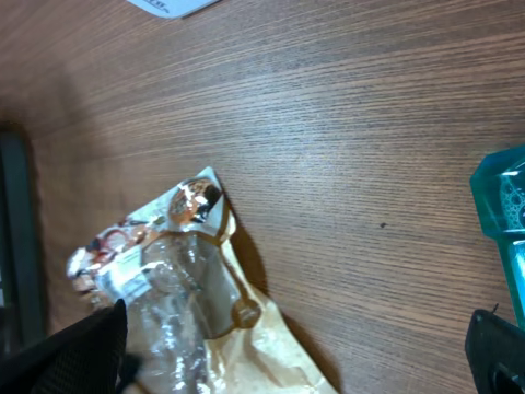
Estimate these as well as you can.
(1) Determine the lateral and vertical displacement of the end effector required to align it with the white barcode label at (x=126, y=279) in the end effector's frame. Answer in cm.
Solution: Move 12.6 cm left and 9.3 cm down.
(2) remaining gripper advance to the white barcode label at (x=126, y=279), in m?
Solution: Around 0.138 m to go.
